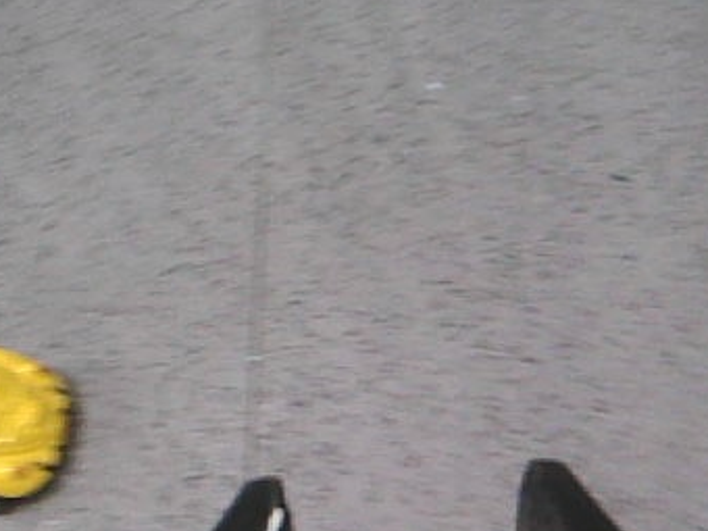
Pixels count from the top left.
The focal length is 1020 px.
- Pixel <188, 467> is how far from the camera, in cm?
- 30 cm.
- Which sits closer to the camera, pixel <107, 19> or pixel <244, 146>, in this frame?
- Pixel <244, 146>.
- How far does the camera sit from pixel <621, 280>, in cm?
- 32 cm.
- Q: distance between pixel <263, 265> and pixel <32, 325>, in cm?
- 8 cm.
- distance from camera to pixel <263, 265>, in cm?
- 34 cm.
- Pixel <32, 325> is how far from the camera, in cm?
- 34 cm.
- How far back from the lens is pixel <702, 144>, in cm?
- 34 cm.
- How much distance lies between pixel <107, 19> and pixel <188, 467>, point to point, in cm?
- 21 cm.
